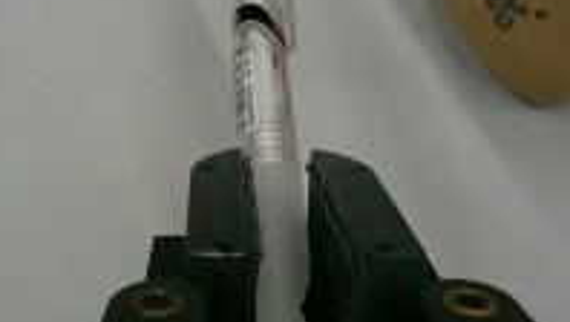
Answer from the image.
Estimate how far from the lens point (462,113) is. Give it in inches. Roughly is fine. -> 9 inches or so.
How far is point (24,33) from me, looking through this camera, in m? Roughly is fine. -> It's roughly 0.22 meters from the lens.
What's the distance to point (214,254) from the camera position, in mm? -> 74 millimeters or so.
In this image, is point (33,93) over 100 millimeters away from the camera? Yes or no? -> yes
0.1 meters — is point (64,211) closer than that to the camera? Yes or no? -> no
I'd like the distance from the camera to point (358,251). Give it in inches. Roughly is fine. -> 3 inches.
